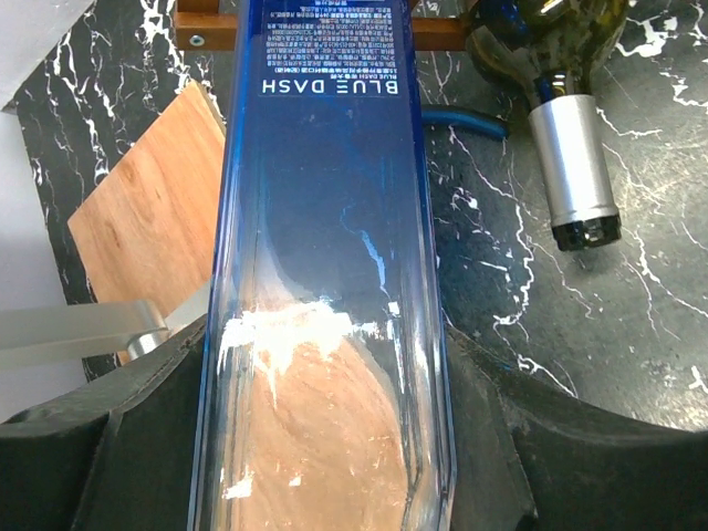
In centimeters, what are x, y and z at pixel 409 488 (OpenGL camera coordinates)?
(1.2, -4.9, -10.4)

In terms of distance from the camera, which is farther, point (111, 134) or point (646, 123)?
point (111, 134)

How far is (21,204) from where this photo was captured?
0.57m

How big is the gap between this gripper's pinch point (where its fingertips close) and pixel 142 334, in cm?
25.4

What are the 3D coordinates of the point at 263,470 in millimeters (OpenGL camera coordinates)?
(-20, -45, -104)

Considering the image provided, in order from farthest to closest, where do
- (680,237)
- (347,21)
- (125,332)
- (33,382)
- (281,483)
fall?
(33,382)
(125,332)
(680,237)
(347,21)
(281,483)

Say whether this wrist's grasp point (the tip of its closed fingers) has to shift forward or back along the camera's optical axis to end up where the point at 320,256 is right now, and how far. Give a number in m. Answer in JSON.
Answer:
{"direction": "back", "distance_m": 0.026}

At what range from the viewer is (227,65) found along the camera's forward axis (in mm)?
432

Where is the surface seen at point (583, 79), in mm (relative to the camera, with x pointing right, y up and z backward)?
(106, 86, -225)

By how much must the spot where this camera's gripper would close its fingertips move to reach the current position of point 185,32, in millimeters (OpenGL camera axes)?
(-74, 134, -83)

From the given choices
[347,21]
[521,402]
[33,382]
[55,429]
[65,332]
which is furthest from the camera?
[33,382]

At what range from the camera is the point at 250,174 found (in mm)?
132

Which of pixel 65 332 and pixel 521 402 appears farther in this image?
pixel 65 332

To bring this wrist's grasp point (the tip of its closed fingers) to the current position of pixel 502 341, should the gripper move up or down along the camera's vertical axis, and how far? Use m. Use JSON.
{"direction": "down", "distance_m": 0.030}

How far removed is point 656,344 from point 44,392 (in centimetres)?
54.8

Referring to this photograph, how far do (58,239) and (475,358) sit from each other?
1.864 feet

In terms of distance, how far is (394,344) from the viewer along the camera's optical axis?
11.6cm

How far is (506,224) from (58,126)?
520 millimetres

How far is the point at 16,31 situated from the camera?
527 mm

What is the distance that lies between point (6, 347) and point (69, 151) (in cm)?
34.2

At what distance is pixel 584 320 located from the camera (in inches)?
11.65

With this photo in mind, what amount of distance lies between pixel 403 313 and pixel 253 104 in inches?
3.00

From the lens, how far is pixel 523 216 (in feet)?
1.03

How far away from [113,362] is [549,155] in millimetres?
453

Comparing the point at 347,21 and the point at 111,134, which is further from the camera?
the point at 111,134

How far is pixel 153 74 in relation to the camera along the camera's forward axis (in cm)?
47.5

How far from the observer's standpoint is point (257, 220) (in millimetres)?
126
